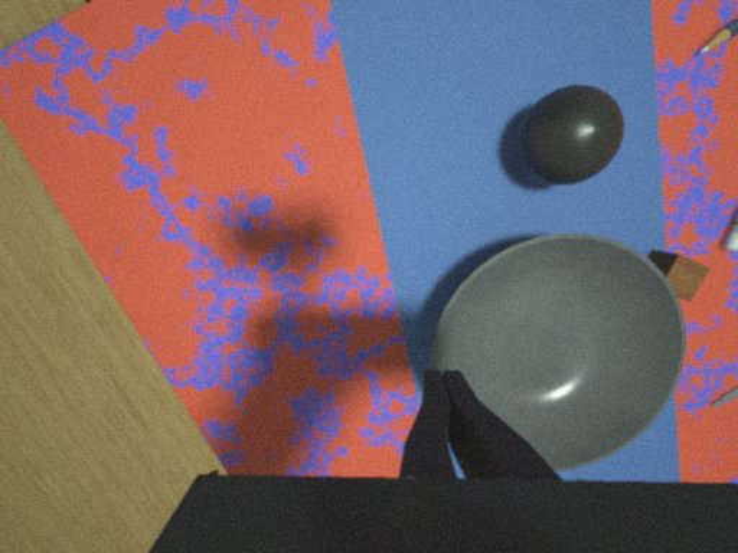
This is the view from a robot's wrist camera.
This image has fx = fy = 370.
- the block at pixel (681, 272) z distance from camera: 26.0 cm.
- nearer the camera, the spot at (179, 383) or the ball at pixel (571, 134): The ball at pixel (571, 134).
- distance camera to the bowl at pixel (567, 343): 29.4 cm.
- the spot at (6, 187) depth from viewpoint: 100.4 cm.
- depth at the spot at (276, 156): 26.6 cm.
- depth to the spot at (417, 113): 26.1 cm.
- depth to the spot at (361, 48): 25.2 cm.
